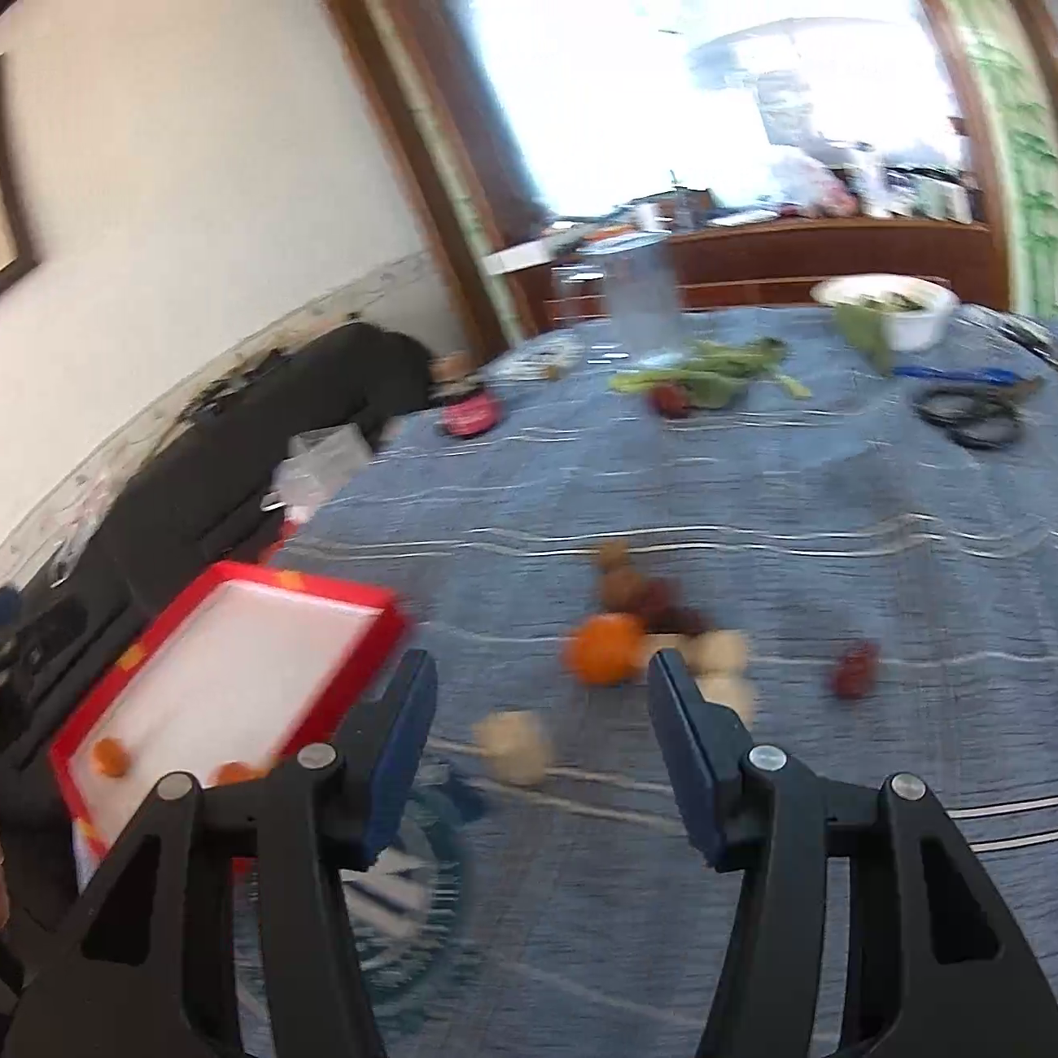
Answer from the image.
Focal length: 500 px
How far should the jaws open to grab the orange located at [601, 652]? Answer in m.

0.031 meters

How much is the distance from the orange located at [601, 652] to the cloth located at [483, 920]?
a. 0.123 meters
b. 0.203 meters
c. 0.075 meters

a

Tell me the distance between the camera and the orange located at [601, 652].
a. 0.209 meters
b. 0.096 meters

a

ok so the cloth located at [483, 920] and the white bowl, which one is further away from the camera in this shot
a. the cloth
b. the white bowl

b

